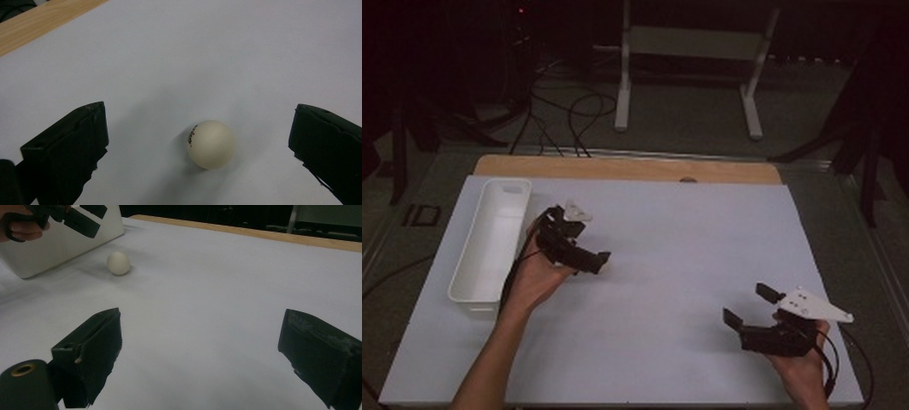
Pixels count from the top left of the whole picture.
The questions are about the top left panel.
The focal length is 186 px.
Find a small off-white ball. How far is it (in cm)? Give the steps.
Pixel: (211, 144)
Opposite edges: (186, 145), (235, 145)
Span in pixels = 235 − 186 = 49 px
Real span ≈ 3.9 cm
Depth = focal length × real span / span in pixels = 186 × 3.9 / 49 = 14.8 cm
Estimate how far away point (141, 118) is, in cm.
18.5
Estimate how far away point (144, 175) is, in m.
0.161
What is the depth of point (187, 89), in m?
0.200
